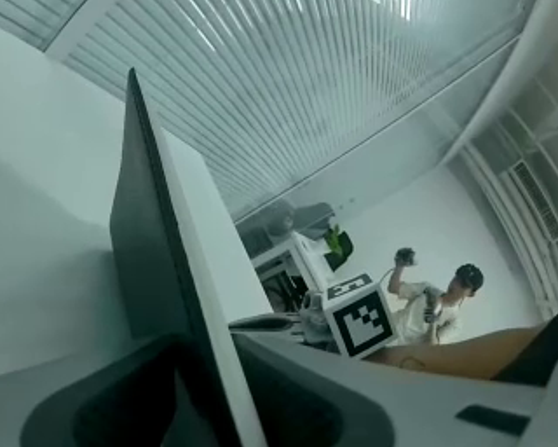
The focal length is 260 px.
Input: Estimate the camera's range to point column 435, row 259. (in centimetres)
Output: 362
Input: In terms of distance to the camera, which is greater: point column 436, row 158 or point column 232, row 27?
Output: point column 436, row 158
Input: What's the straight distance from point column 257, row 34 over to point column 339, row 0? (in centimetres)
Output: 23
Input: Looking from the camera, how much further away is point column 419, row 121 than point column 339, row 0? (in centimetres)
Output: 110
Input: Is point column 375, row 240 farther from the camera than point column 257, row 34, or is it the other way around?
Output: point column 375, row 240
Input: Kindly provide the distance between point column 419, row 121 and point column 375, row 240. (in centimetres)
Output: 224
